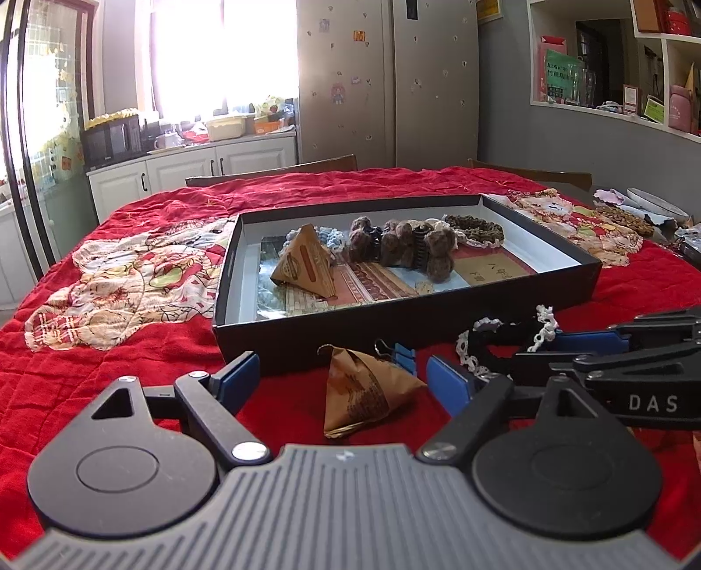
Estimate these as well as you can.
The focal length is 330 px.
Prompt: Tell me how far into the scene the spot at (349, 204) sits, measured from the camera.
(1) 38 centimetres
(2) 20 centimetres
(3) 11 centimetres
(4) 72 centimetres
Response: (1)

Prompt: Find the depth of the spot at (585, 257).
(1) 12 centimetres
(2) 54 centimetres
(3) 25 centimetres
Response: (3)

Prompt: Report the depth value at the spot at (297, 272).
(1) 11 centimetres
(2) 41 centimetres
(3) 26 centimetres
(4) 17 centimetres
Response: (3)

Prompt: need distance the spot at (349, 204) to the spot at (377, 79)
(1) 751 centimetres
(2) 124 centimetres
(3) 226 centimetres
(4) 412 centimetres
Response: (2)

Prompt: Not the pixel distance, the real one: how far is the spot at (582, 61) from the spot at (588, 326)?
(1) 67 centimetres
(2) 141 centimetres
Response: (2)

Prompt: Depth to the spot at (377, 79), please.
(1) 606 centimetres
(2) 280 centimetres
(3) 129 centimetres
Response: (3)

Prompt: Please give distance of the spot at (585, 257) from the spot at (297, 272).
(1) 15 centimetres
(2) 47 centimetres
(3) 9 centimetres
(4) 27 centimetres
Response: (4)

